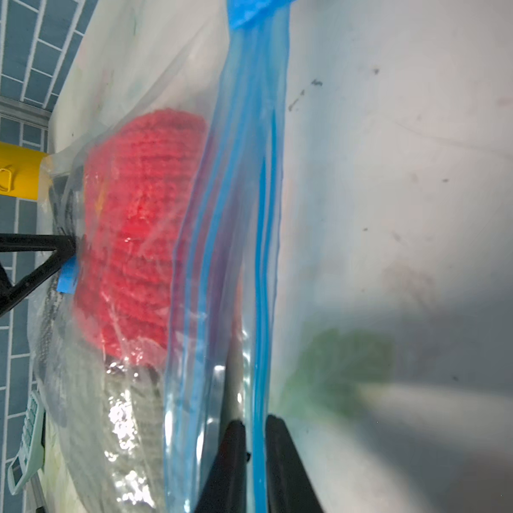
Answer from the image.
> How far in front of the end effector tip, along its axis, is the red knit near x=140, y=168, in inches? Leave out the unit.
3.2
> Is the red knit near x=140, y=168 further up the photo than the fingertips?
yes
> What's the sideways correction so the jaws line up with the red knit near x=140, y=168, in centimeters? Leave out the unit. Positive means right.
-5.2
